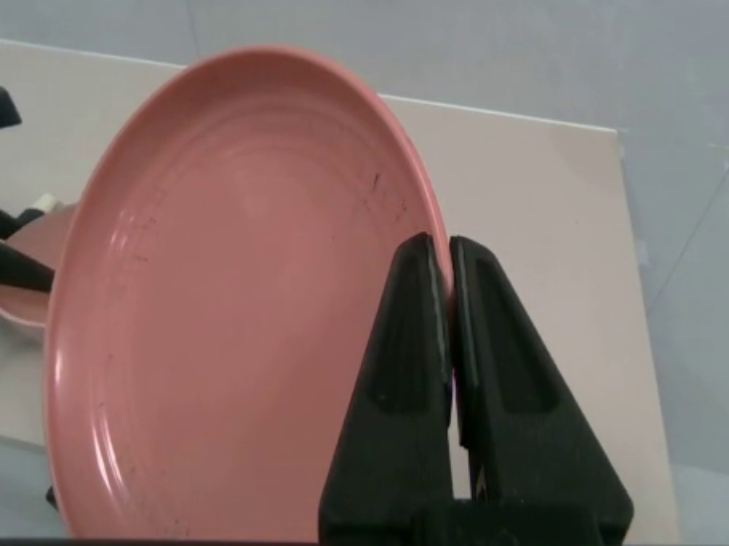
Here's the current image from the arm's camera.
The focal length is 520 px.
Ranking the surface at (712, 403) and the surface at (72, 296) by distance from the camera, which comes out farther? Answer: the surface at (712, 403)
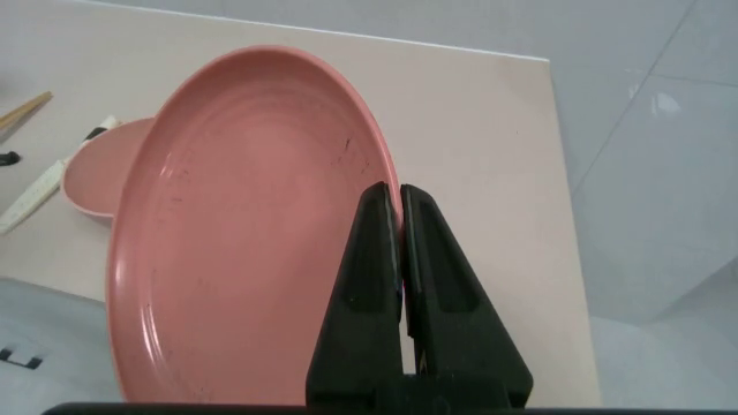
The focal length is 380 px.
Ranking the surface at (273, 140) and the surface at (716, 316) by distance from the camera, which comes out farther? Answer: the surface at (716, 316)
